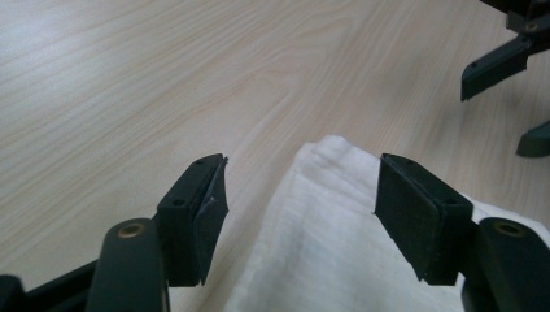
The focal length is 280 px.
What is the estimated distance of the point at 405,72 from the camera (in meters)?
0.24

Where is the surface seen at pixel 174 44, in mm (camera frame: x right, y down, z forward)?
(-73, -81, 205)

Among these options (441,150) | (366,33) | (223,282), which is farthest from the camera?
(366,33)

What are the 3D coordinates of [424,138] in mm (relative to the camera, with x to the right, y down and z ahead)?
(112, -13, 207)

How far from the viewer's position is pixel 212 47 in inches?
8.36

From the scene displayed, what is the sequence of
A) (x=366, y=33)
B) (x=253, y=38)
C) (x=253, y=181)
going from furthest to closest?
(x=366, y=33) > (x=253, y=38) > (x=253, y=181)

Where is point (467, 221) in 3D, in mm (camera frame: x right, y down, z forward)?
(46, 16, 67)

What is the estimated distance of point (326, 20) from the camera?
26.2 cm

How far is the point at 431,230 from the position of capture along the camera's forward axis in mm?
70

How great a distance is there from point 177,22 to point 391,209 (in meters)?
0.21

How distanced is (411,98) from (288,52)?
10.7 cm

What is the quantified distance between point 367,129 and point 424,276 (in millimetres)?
139

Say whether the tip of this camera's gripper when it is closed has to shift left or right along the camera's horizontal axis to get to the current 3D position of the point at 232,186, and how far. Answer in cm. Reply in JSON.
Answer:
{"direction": "left", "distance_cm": 3.3}

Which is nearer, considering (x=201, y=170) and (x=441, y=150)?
(x=201, y=170)

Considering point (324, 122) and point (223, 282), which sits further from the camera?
point (324, 122)

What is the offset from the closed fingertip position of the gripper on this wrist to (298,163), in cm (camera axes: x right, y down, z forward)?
(0.5, -0.2, 6.1)

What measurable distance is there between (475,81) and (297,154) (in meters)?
0.12

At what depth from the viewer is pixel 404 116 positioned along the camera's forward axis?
215 mm

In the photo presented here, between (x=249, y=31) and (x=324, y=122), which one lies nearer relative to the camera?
(x=324, y=122)

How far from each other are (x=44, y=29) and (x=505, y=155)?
346 millimetres

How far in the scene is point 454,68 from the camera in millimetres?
264

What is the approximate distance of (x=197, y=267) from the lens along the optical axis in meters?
0.07

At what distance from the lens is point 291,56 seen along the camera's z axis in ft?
0.74

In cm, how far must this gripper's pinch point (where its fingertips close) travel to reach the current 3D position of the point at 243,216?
5.2

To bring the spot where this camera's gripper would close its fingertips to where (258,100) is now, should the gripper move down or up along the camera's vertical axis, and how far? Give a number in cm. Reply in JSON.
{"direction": "up", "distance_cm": 4.4}

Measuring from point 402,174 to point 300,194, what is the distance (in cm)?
8.3

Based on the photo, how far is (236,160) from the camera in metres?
0.17
